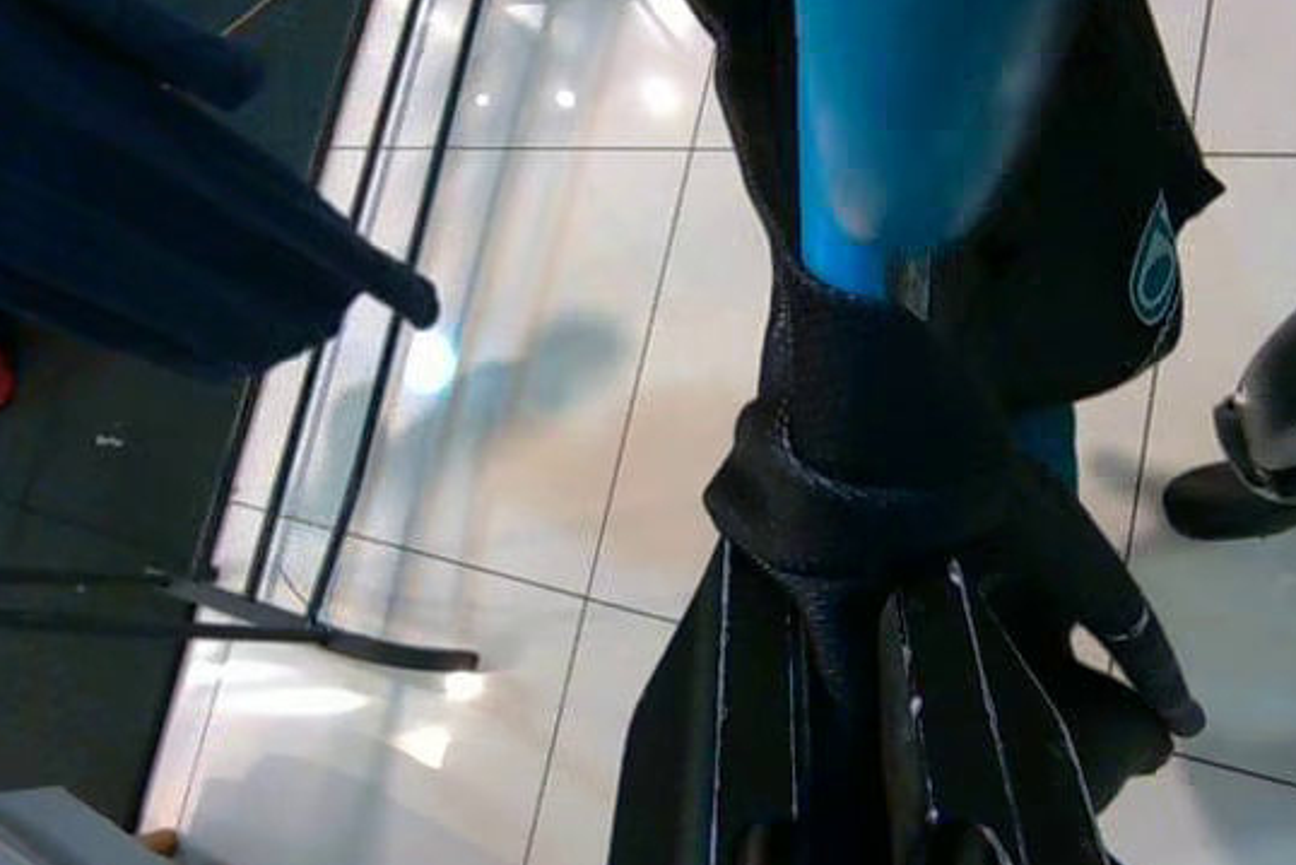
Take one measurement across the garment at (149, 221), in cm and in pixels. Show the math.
True size ≈ 29.5 cm
Opposite edges: (89, 338), (240, 50)
Size in the image = √((240 − 89)² + (338 − 50)²) = 325 px
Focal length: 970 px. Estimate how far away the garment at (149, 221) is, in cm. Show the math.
Distance from the camera = focal length × true size ÷ size in the image = 970 × 29.5 ÷ 325 = 88.0 cm
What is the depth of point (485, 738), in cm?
108.4
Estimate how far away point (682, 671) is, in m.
0.079
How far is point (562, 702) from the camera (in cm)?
105.9
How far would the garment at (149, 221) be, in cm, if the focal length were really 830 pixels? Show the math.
Distance from the camera = focal length × true size ÷ size in the image = 830 × 29.5 ÷ 325 = 75.3 cm
